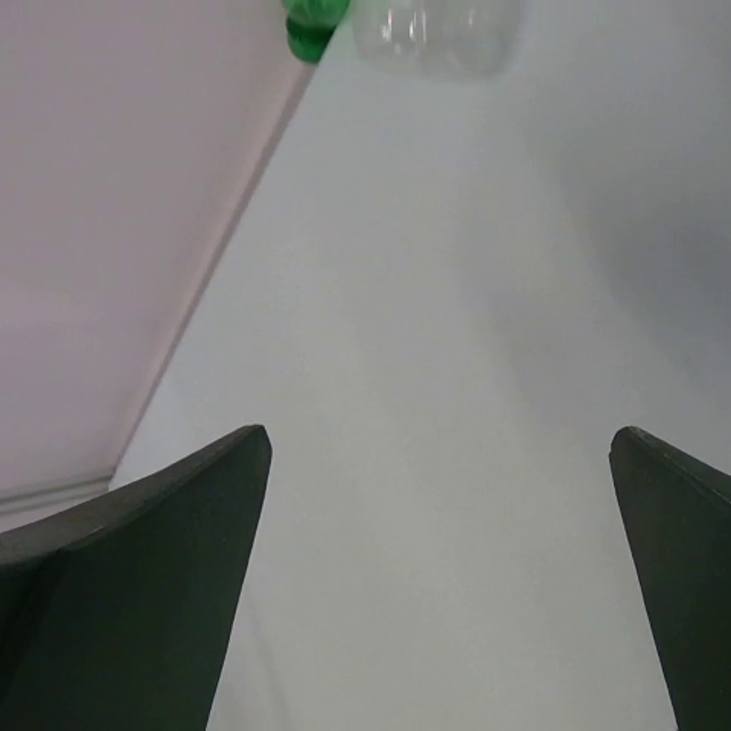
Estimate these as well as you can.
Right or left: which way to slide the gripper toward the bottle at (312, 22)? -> Left, no doubt.
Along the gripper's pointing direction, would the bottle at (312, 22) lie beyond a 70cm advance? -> No
